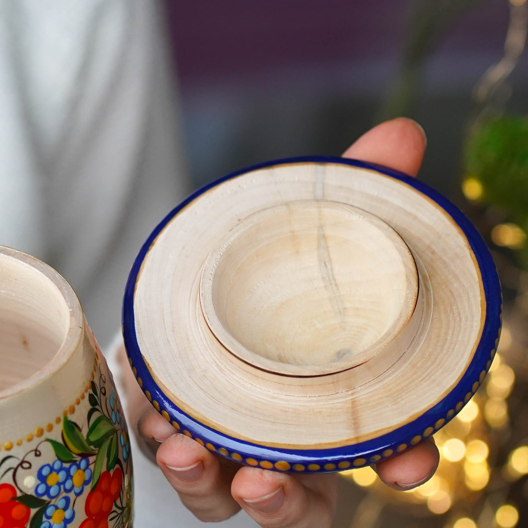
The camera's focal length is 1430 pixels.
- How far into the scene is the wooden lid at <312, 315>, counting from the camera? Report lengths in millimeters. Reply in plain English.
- In this image, the depth of the wooden lid at <312, 315> is roughly 408 mm.
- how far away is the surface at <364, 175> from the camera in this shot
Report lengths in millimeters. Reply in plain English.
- In this image, the depth of the surface at <364, 175> is roughly 407 mm.
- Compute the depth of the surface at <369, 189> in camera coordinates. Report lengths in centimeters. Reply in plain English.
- The surface at <369, 189> sits 40.4 cm from the camera.
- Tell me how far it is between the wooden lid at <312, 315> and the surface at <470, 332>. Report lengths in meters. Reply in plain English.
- The vector from the wooden lid at <312, 315> to the surface at <470, 332> has a length of 0.053 m.
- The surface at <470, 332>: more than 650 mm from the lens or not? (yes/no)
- No.
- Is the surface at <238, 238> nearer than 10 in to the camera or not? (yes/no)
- No.
